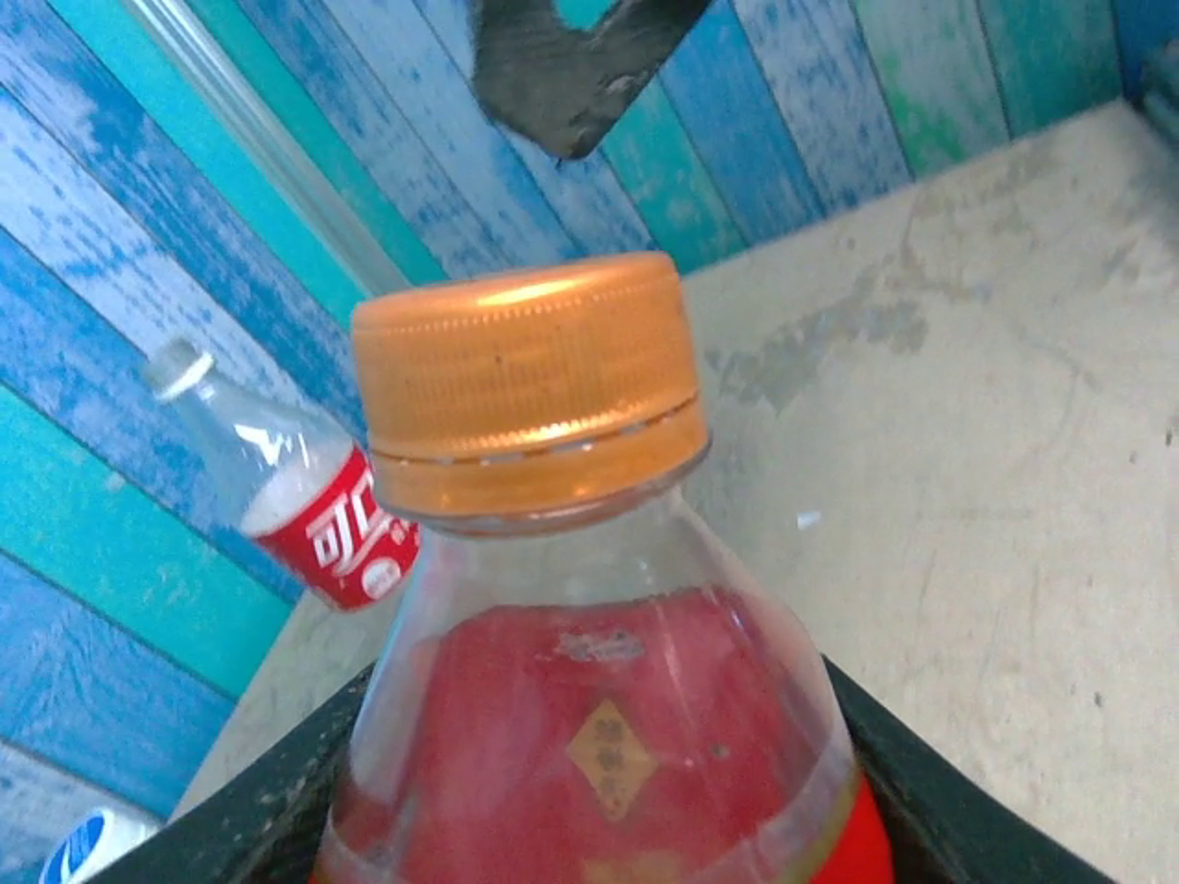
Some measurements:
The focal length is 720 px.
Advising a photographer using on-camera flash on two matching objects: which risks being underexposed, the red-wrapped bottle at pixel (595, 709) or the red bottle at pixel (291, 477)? the red bottle
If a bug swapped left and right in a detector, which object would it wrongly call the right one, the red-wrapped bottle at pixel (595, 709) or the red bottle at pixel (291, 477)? the red bottle
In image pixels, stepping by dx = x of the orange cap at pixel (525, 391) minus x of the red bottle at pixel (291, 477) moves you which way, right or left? right
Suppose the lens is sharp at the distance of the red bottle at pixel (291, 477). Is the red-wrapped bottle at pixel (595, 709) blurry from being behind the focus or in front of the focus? in front of the focus
